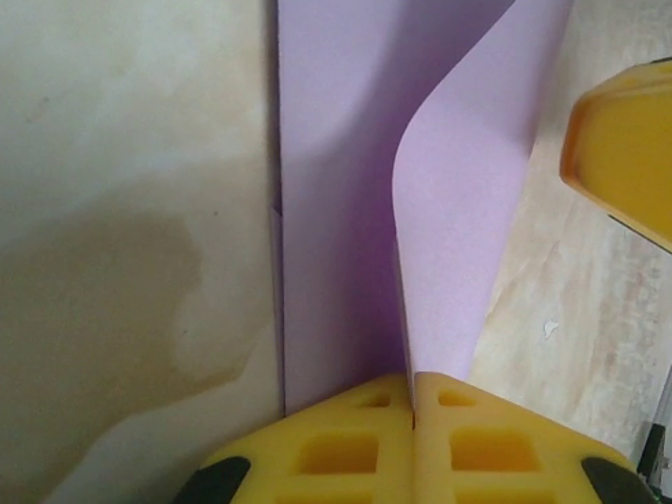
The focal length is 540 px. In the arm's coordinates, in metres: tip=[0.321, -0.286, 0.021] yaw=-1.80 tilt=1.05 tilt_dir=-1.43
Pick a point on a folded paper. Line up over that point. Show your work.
Folded paper: at (350, 78)
Spot straight below the gripper: (383, 390)
Gap right in the picture ≈ -0.009 m
Gap up in the picture ≈ 0.054 m
Picture right, in the arm's axes = (cos(yaw), sin(yaw)) = (cos(-1.80), sin(-1.80)) = (-0.227, -0.974)
Picture up, in the arm's axes = (-sin(yaw), cos(yaw)) = (0.974, -0.227)
Move = gap right × picture right + gap up × picture up = -0.009 × (-0.227, -0.974) + 0.054 × (0.974, -0.227) = (0.055, -0.003) m
New position = tip + move = (0.321, -0.286) + (0.055, -0.003) = (0.376, -0.289) m
Length of the move = √(0.055² + (-0.003)²) = 0.055 m
Lined up before the move (within 0.02 m)? 0.055 ≥ 0.02, so no
